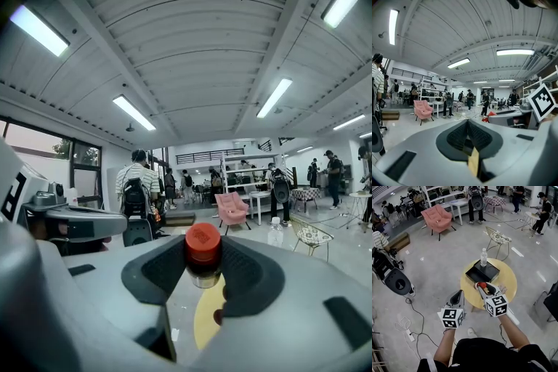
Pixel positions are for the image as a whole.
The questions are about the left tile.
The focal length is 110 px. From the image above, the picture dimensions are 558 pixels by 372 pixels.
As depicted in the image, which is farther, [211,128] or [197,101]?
[211,128]

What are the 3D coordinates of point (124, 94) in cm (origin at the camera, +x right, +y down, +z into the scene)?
(-120.7, -166.4, 158.7)

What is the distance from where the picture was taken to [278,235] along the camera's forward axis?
12.15 inches

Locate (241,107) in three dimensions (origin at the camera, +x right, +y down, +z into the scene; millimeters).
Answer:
(1278, -1891, 2068)

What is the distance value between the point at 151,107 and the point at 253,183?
304.6 centimetres

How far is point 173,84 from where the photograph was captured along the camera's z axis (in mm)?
1488

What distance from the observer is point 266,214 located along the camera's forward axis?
264.9 cm

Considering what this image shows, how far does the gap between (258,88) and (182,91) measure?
1.368m

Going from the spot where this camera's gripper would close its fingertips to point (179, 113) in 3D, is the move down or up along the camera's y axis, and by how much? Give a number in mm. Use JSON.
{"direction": "up", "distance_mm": 1798}

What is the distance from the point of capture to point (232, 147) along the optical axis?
16.847 ft

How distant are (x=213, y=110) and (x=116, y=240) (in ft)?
12.910

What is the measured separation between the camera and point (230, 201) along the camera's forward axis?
8.665ft

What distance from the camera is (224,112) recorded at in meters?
2.304

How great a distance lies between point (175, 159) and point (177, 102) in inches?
151.24

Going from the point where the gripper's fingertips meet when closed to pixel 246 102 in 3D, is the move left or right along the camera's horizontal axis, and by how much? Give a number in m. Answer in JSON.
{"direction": "right", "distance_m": 1.237}

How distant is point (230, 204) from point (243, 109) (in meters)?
2.372

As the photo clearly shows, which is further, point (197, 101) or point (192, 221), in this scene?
point (192, 221)

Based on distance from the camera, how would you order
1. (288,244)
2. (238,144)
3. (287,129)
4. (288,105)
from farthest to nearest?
1. (238,144)
2. (287,129)
3. (288,105)
4. (288,244)

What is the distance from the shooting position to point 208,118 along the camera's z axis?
8.574ft

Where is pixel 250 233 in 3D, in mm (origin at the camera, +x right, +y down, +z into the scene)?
(1311, 1015, 1947)

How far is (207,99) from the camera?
188.3 centimetres

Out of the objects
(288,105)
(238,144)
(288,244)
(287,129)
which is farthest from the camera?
(238,144)

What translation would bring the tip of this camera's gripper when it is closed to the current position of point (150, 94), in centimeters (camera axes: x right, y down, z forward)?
(-71.1, -168.0, 150.1)

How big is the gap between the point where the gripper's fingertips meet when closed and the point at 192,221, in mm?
3248

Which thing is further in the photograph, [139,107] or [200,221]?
[200,221]

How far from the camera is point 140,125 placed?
2.817 metres

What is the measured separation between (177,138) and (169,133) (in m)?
0.322
